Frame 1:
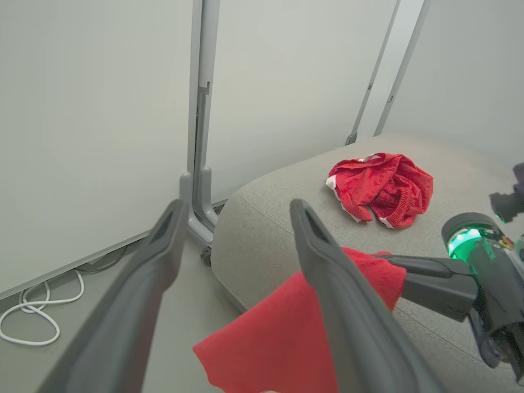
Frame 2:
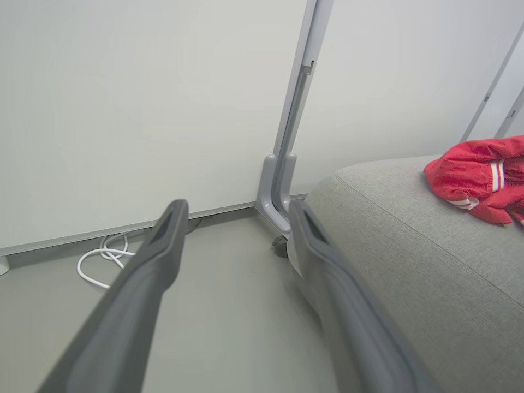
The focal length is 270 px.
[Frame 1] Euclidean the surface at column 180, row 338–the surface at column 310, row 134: 98.8cm
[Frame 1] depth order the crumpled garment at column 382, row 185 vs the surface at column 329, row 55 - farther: the surface at column 329, row 55
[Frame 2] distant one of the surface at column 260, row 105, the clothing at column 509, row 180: the surface at column 260, row 105
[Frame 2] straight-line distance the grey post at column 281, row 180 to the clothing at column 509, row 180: 55.3cm
